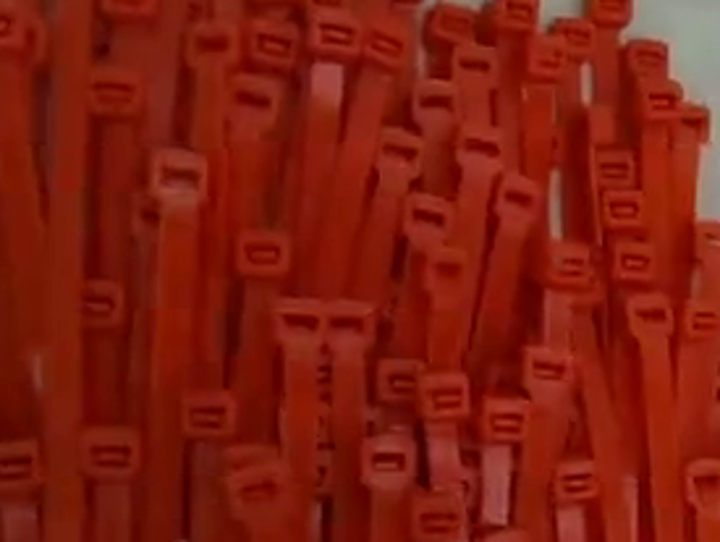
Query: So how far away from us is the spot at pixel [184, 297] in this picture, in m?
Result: 0.175 meters.
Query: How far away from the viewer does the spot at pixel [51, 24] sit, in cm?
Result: 18.6 centimeters.
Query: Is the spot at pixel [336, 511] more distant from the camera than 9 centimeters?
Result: Yep.
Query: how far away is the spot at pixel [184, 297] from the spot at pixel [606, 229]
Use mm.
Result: 82 millimeters.
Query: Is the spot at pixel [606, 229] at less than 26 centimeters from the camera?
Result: Yep.
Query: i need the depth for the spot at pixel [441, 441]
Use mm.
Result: 177 millimeters.
